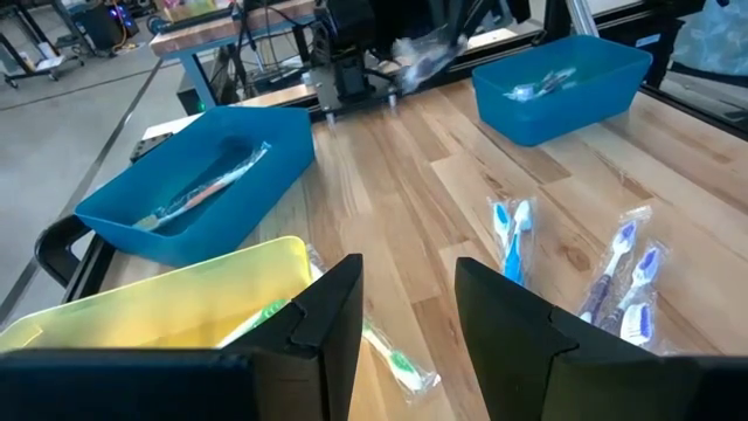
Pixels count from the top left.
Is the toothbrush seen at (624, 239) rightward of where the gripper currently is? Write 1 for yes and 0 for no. 1
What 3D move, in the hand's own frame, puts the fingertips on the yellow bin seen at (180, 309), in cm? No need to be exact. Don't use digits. Left nineteen centimetres, down fourteen centimetres, forward twenty centimetres.
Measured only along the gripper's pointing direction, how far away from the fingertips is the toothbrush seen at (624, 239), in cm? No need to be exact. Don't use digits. Twenty-one centimetres.
